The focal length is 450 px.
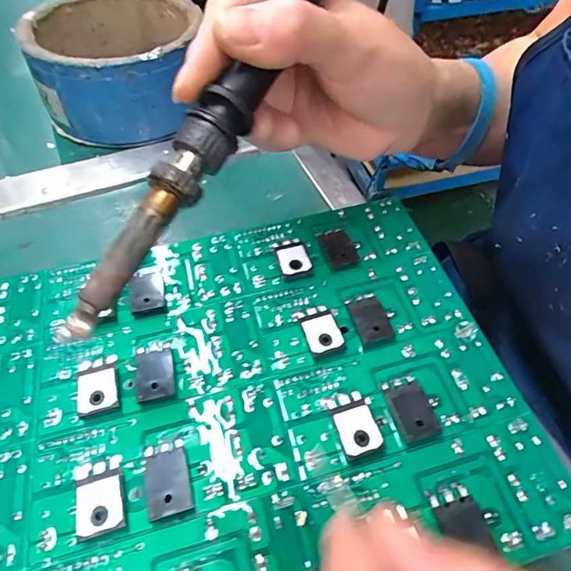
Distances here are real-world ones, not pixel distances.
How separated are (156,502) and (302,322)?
89 millimetres

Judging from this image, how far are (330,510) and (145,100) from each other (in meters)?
0.266

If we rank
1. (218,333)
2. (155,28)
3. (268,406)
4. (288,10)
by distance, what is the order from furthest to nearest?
(155,28) > (218,333) > (268,406) > (288,10)

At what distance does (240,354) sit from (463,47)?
115.1 centimetres

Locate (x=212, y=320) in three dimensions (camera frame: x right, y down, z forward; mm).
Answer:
(-34, 16, 212)

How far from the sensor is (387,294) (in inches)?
8.49

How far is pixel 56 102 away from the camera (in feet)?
0.997

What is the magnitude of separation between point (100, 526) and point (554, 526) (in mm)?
155

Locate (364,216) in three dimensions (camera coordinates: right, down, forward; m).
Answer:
(0.044, -0.038, 0.248)

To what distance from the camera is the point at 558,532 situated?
155mm

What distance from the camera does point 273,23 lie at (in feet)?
0.486

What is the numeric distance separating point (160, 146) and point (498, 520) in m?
0.293

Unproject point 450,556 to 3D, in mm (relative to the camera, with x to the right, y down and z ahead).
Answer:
(37, 60, 101)

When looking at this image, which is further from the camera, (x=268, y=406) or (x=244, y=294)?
(x=244, y=294)

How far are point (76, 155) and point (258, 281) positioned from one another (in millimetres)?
188

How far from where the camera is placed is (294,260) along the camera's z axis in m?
0.224

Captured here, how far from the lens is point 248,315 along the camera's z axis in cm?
21.2

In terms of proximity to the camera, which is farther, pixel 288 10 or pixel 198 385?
pixel 198 385

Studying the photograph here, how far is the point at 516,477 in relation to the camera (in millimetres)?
166

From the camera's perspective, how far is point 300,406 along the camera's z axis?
186mm

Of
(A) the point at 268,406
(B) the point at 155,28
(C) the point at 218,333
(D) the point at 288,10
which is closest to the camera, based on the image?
(D) the point at 288,10

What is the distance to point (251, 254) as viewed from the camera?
23.5 cm

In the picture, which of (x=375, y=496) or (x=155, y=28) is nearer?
(x=375, y=496)
